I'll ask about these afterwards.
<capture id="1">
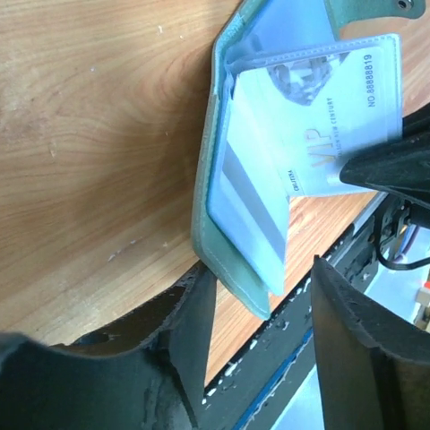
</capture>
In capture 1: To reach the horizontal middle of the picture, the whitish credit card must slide left.
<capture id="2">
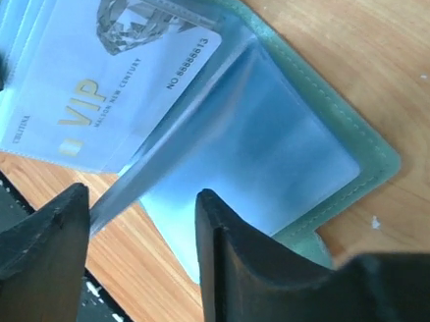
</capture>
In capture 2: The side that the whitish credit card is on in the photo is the left.
